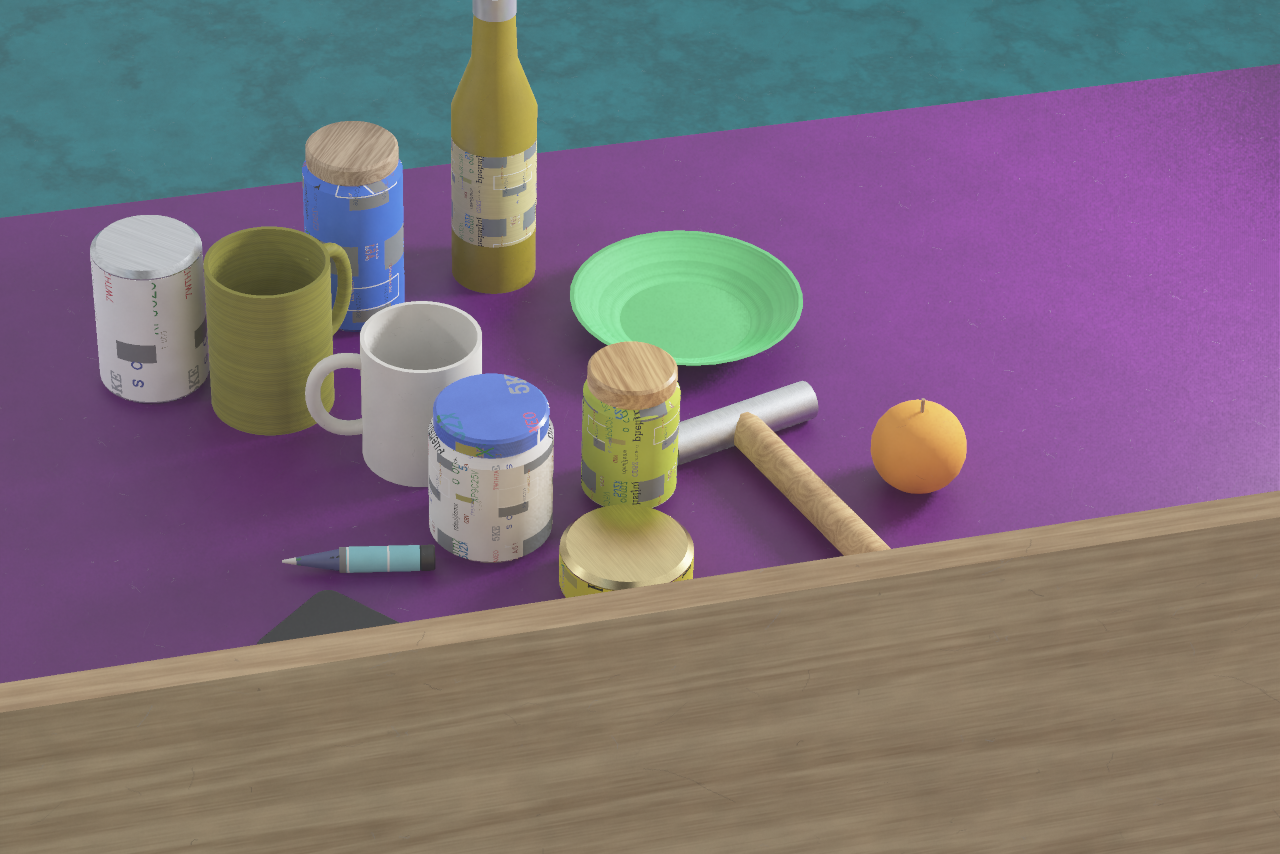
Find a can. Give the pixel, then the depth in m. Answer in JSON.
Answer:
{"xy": [623, 551], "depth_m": 2.125}

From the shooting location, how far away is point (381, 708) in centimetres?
160.6

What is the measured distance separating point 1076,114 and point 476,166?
0.533 m

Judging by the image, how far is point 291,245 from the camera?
2.267 m

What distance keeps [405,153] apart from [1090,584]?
2.671m

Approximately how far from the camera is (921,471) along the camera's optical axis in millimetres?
2202

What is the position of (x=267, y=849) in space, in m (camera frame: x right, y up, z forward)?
(-0.181, -0.205, 1.642)

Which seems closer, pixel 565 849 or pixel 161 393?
pixel 565 849

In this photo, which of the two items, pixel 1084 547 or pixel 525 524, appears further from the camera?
pixel 525 524

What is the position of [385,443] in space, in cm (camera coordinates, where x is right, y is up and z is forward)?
(-16.7, -1.1, 221.3)

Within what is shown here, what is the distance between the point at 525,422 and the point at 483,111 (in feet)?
0.959

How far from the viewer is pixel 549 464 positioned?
2144 mm

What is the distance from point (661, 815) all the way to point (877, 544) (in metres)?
0.491

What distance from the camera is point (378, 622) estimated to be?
6.907ft

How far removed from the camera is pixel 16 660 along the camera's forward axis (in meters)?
2.080

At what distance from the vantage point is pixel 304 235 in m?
2.256

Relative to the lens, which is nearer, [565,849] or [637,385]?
[565,849]

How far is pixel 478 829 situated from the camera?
1.671 meters
